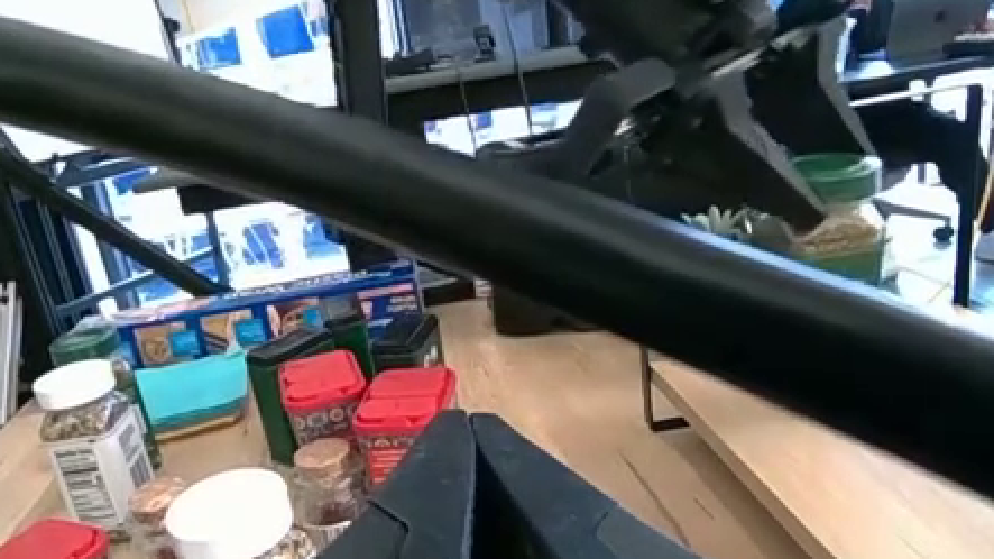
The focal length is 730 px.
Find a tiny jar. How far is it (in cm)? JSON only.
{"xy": [241, 546], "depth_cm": 24.9}
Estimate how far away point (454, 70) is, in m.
1.070
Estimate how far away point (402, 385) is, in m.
0.398
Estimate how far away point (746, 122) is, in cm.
30.9
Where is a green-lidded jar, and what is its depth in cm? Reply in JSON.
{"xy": [90, 335], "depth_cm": 65.8}
